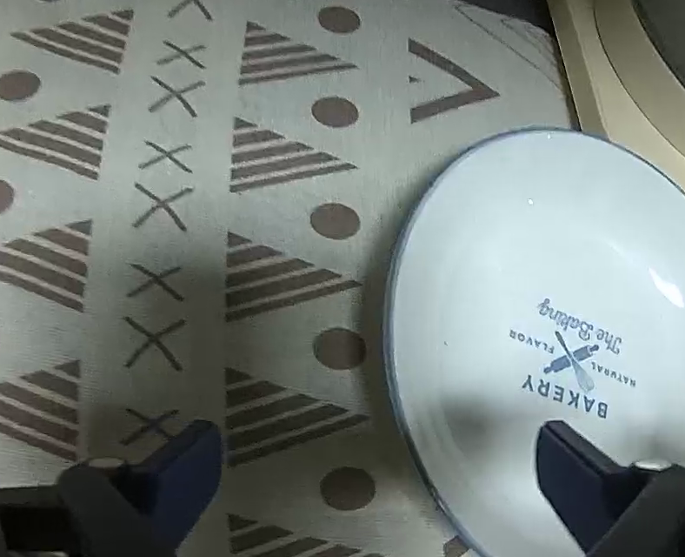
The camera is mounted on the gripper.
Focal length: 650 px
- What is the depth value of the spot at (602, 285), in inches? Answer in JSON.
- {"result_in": 10.0}
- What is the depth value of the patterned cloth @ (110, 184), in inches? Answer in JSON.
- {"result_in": 8.4}
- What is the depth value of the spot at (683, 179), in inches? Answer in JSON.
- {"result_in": 10.6}
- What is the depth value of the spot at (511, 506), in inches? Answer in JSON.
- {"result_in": 8.4}
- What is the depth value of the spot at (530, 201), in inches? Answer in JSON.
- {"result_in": 9.5}
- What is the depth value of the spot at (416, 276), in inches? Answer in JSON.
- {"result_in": 8.1}
